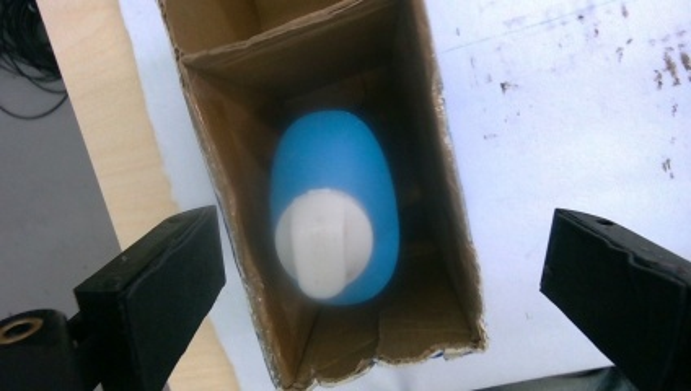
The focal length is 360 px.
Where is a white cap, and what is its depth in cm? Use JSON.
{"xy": [323, 241], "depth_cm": 10.7}
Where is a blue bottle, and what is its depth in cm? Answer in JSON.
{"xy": [336, 196], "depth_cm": 11.7}
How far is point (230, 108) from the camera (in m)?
0.17
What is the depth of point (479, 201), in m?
0.30
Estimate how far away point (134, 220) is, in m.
0.35
